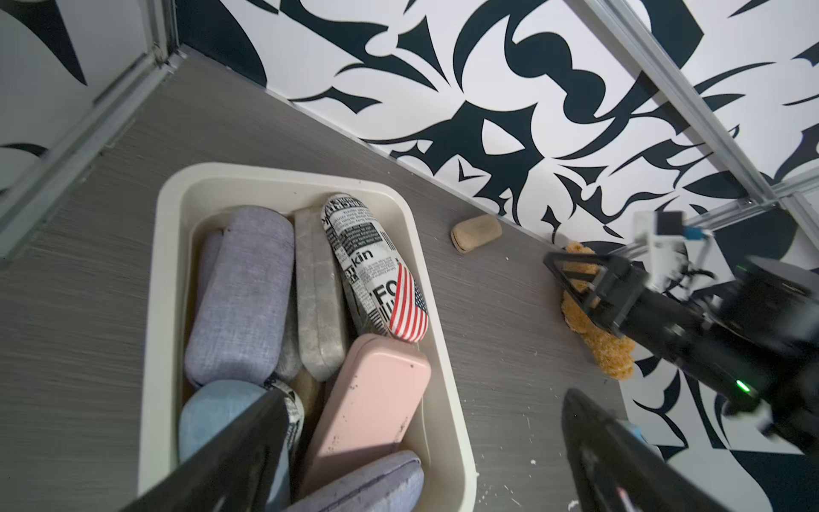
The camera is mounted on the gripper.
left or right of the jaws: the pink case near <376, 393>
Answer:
Left.
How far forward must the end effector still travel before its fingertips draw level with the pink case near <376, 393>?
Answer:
Around 9.3 cm.
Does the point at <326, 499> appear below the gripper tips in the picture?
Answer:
Yes.
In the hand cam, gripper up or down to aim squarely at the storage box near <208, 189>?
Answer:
Up.
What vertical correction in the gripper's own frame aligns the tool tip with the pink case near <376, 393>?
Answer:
Down 11.5 cm.
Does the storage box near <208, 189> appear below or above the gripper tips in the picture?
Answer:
Above.
